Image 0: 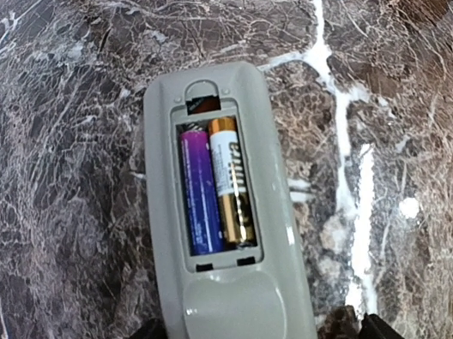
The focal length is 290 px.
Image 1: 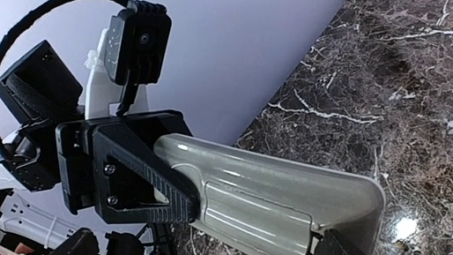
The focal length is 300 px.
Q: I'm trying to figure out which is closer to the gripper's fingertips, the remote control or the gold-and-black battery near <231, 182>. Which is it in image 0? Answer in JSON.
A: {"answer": "remote control"}
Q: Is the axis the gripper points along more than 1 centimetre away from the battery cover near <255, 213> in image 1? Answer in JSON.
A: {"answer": true}
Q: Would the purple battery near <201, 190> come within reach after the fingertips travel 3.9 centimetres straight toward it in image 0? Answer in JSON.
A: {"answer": false}
